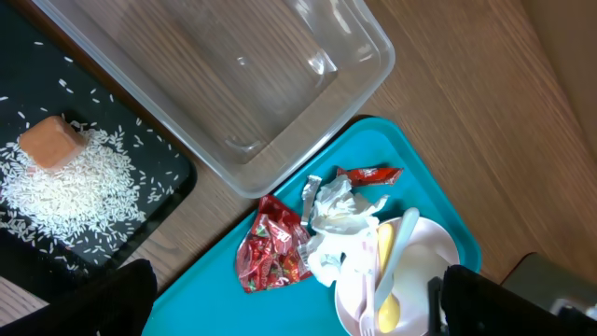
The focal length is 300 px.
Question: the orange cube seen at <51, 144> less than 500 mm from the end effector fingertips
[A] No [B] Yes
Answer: [B] Yes

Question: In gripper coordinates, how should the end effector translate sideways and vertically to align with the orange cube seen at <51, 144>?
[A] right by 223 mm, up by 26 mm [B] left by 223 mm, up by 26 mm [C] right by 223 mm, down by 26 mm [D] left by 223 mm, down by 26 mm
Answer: [D] left by 223 mm, down by 26 mm

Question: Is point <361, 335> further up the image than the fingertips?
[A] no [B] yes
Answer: [A] no

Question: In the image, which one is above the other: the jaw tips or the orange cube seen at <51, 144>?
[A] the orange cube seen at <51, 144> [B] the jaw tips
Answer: [A] the orange cube seen at <51, 144>

